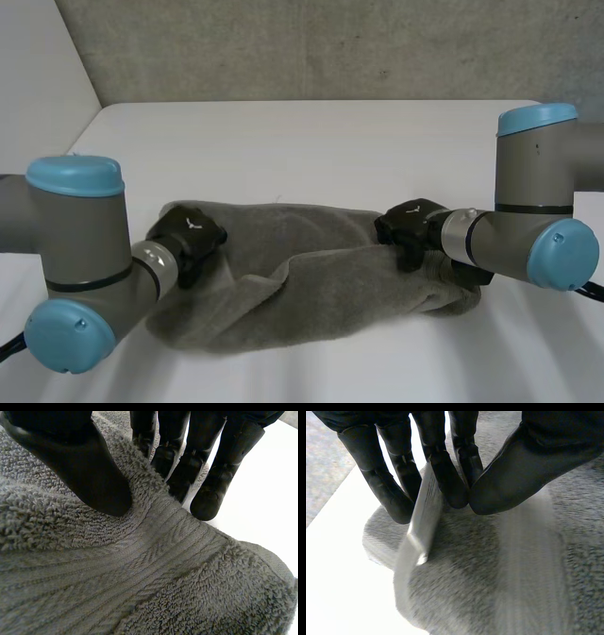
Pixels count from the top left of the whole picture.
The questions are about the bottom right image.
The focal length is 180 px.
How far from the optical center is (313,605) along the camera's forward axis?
0.940ft

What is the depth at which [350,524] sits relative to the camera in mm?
367

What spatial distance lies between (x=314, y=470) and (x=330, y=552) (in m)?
0.31

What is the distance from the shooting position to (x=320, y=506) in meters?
0.56

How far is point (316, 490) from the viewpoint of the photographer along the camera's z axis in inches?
21.23

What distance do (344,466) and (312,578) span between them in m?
0.37

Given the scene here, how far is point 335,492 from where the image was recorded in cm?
55.7

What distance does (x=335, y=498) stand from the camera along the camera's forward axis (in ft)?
1.74

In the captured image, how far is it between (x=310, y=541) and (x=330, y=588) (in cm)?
26.5

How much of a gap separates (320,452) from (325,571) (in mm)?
383

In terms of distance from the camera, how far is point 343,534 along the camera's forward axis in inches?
14.13

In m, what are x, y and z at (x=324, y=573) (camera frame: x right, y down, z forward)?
(-0.232, 0.086, 0.322)

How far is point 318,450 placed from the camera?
1.689ft

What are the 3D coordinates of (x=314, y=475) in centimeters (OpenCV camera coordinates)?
(-40.9, -14.2, 52.6)
